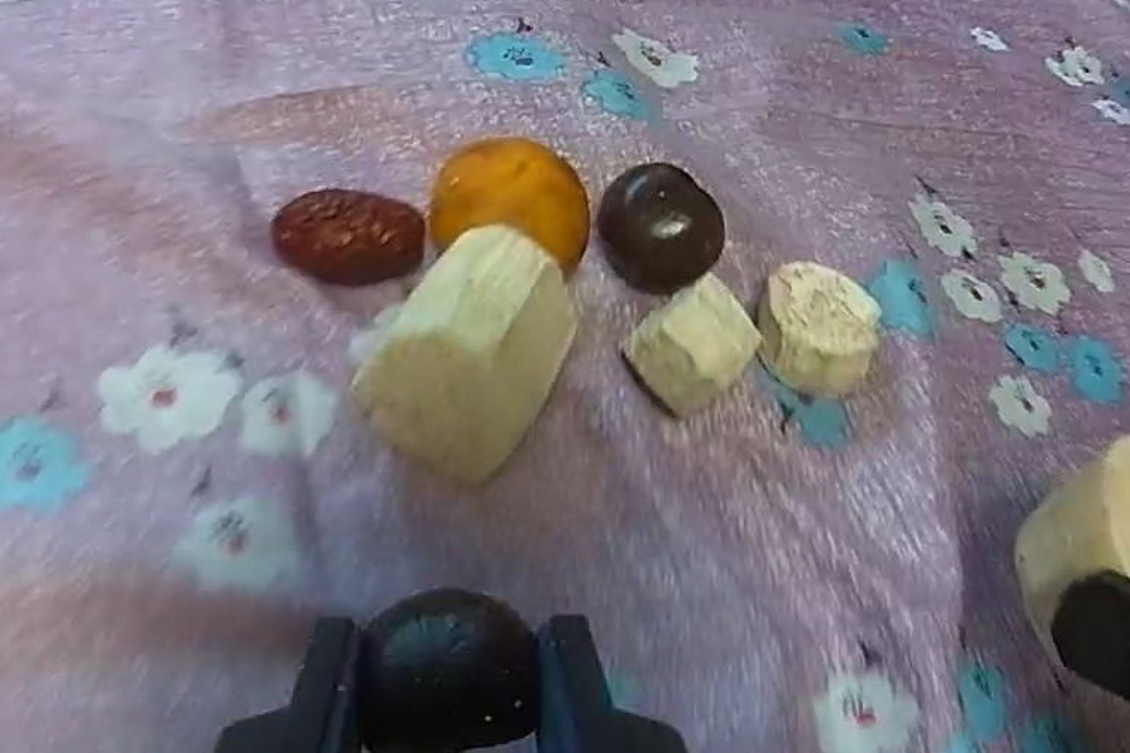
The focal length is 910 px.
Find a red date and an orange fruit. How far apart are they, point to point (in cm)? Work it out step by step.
Red date: pixel (346, 235), depth ≈ 17.3 cm
Orange fruit: pixel (511, 198), depth ≈ 16.7 cm
Offset in the image plane ≈ 3.2 cm
Depth offset = 17.3 − 16.7 = 0.6 cm
Straight-line distance = √(offset in the image plane² + depth offset²) = √(3.2² + 0.6²) = 3.3 cm
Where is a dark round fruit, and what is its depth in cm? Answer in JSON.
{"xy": [447, 695], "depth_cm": 10.9}
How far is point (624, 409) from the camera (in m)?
0.174
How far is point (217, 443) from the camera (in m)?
0.159
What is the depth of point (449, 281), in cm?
15.1
